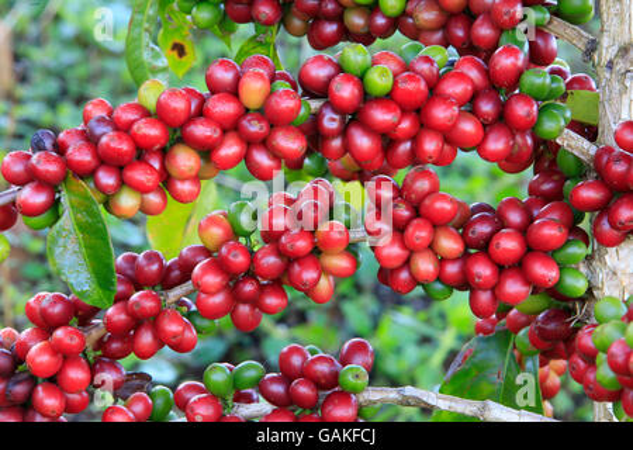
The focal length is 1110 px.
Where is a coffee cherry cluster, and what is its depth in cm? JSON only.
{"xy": [431, 108], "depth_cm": 40.3}
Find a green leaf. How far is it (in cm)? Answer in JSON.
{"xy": [83, 246], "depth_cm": 40.4}
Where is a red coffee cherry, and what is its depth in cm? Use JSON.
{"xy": [546, 235], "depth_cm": 41.2}
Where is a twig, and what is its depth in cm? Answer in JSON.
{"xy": [418, 402], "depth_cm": 41.8}
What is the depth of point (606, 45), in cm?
43.2
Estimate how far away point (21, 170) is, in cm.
39.5
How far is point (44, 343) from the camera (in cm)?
40.8
